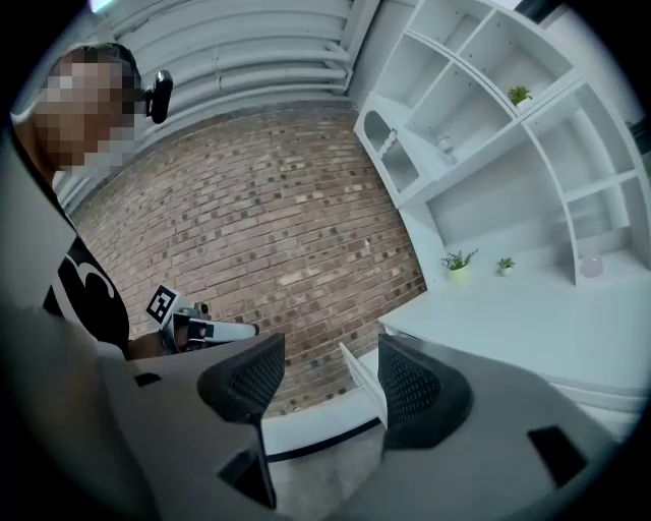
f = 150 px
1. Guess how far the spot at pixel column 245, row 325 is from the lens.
roughly 0.205 metres
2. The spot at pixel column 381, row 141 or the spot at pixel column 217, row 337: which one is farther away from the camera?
the spot at pixel column 381, row 141
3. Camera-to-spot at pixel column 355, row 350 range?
roughly 0.774 metres
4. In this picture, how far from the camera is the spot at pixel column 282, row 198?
roughly 0.818 metres
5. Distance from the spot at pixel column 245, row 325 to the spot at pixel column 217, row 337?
roughly 0.045 metres
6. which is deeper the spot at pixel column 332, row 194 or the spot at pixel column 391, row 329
the spot at pixel column 332, row 194
